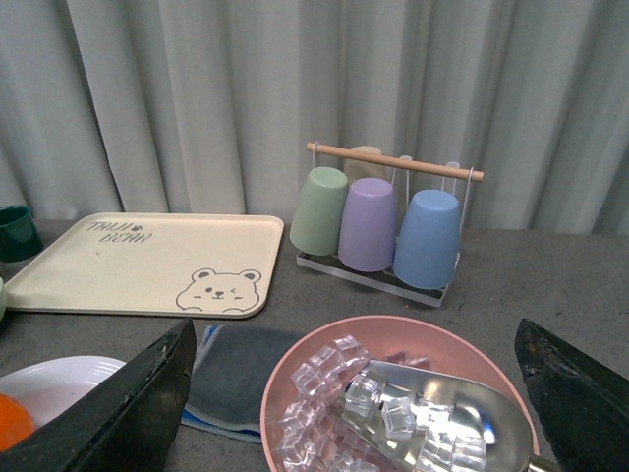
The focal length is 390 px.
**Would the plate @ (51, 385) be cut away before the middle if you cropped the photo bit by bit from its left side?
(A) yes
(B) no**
A

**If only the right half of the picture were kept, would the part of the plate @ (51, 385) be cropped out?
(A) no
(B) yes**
B

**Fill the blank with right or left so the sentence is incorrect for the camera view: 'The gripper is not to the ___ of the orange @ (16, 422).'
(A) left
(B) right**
B

